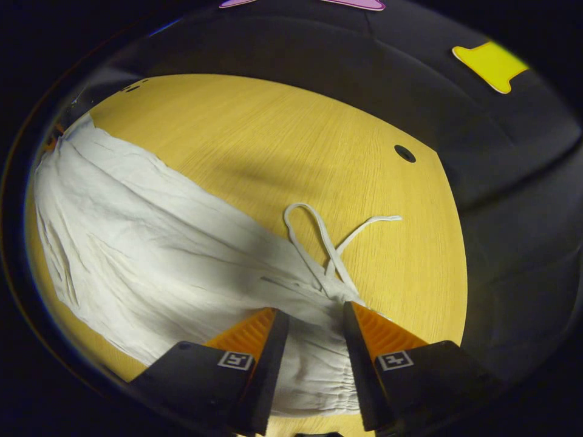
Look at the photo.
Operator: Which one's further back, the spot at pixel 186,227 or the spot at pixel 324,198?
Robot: The spot at pixel 324,198, by depth.
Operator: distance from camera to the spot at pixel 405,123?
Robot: 37.1 cm from the camera.
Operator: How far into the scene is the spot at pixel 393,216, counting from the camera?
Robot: The camera is 22.7 cm from the spot at pixel 393,216.
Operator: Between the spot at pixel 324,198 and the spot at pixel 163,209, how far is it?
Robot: Roughly 17.4 cm in a straight line.
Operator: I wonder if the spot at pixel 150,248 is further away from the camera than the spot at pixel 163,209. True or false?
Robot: False.
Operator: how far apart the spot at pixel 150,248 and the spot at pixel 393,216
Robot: I get 27.3 cm.
